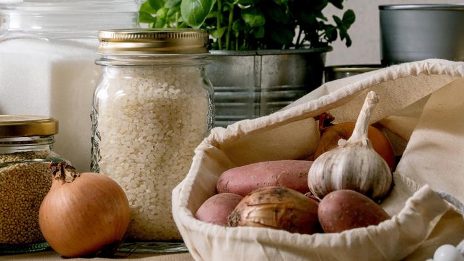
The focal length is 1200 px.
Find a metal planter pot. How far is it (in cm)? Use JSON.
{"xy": [262, 81], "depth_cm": 100.6}
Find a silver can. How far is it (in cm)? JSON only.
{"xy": [440, 33], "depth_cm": 98.4}
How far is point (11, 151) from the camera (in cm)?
91.4
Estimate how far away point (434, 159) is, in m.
0.86
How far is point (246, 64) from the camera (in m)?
1.00
